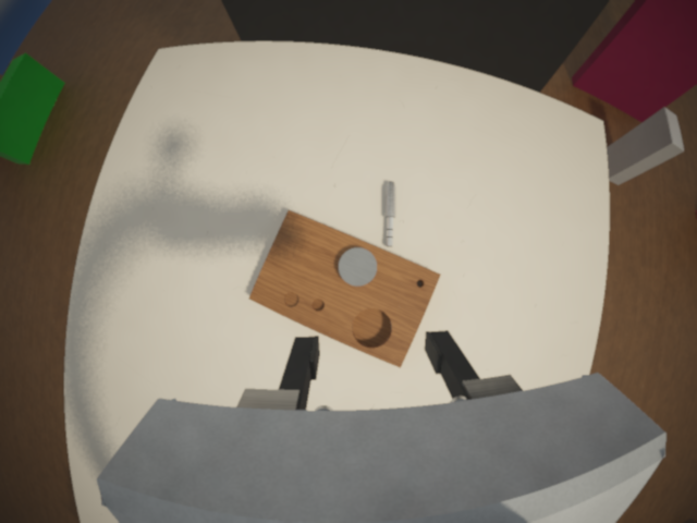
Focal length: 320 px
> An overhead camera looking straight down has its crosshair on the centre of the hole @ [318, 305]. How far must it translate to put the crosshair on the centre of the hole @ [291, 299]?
26 mm
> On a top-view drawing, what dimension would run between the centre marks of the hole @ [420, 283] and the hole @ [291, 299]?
121 mm
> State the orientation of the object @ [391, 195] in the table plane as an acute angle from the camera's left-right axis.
87 degrees
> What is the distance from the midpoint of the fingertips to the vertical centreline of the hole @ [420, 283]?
58 mm
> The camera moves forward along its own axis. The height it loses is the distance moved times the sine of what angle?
83 degrees
